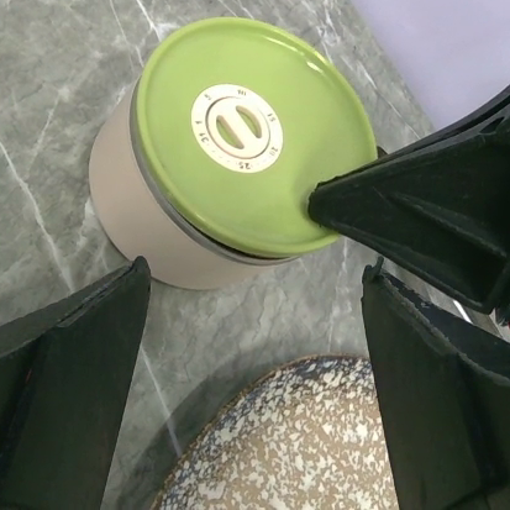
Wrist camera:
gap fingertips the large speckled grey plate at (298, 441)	150 millimetres
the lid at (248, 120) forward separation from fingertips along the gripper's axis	90 millimetres
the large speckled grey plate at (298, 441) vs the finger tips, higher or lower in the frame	lower
